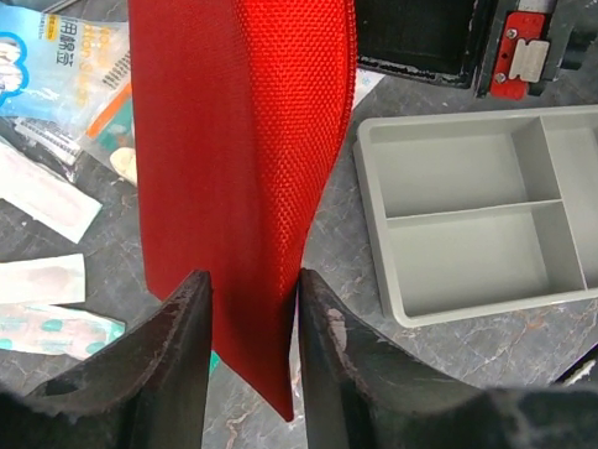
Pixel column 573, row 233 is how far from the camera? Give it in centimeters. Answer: 43.6 centimeters
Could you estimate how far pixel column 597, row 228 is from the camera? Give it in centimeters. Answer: 44.3 centimeters
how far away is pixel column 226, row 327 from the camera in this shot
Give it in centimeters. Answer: 15.0 centimeters
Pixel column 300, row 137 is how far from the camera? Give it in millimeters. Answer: 112 millimeters
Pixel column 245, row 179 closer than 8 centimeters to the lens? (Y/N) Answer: N
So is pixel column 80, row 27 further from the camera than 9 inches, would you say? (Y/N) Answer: Y
